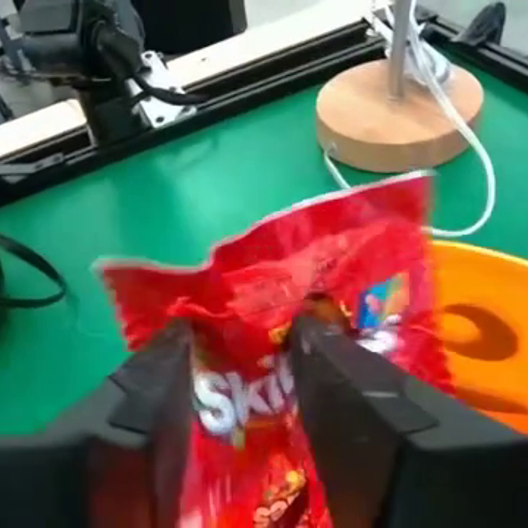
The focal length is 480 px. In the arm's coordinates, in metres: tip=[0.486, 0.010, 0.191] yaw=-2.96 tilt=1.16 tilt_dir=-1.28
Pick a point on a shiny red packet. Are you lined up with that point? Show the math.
Shiny red packet: pixel (266, 302)
Where the gripper would land if it went straight down: (241, 343)
Offset right in the picture: about 0.008 m
Offset up in the picture: about 0.004 m
Picture right, in the arm's axes = (cos(yaw), sin(yaw)) = (cos(-2.96), sin(-2.96)) = (-0.984, -0.181)
Picture up, in the arm's axes = (-sin(yaw), cos(yaw)) = (0.181, -0.984)
Move = offset right * picture right + offset up * picture up = 0.008 * (-0.984, -0.181) + 0.004 * (0.181, -0.984) = (-0.007, -0.005) m
Target = tip + move = (0.486, 0.010) + (-0.007, -0.005) = (0.479, 0.005) m
Length of the move = sqrt((-0.007)^2 + (-0.005)^2) = 0.009 m
Lined up (within 0.02 m)? 0.009 < 0.02, so yes
